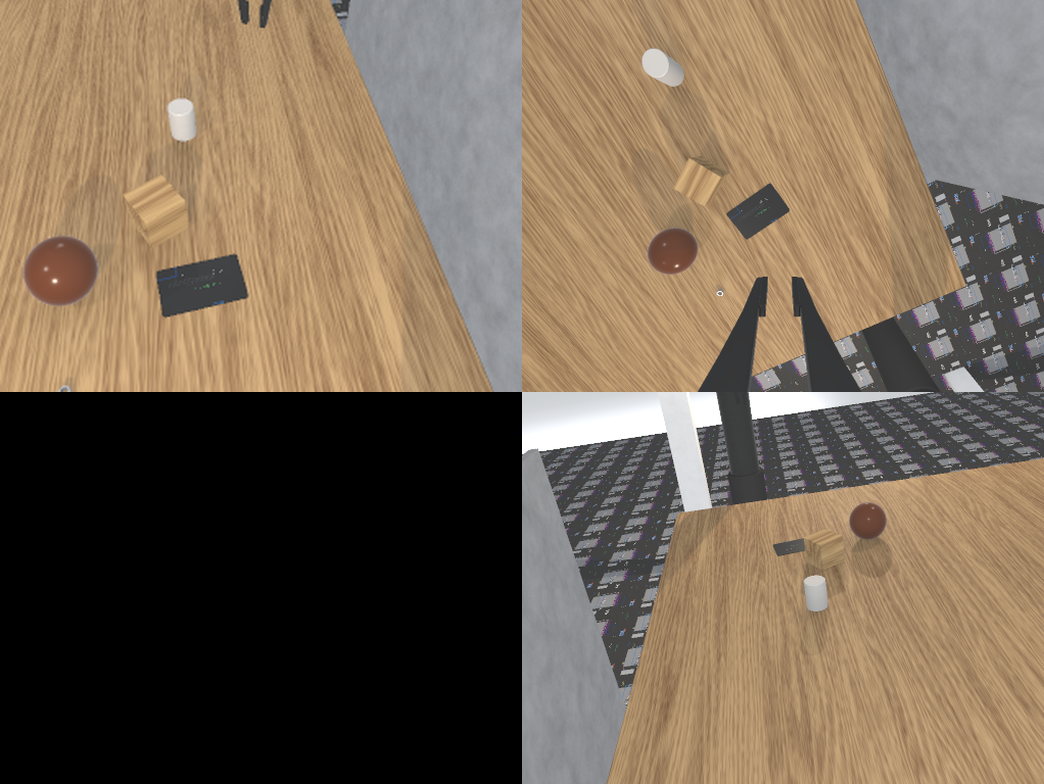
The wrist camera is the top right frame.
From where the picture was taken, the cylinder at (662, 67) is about 27.3 cm away.
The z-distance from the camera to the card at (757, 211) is 35.7 cm.
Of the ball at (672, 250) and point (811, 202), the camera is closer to the ball at (672, 250).
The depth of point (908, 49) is 64.0 cm.
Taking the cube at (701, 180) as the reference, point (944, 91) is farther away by 28.7 cm.
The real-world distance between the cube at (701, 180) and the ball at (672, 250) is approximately 10.2 cm.
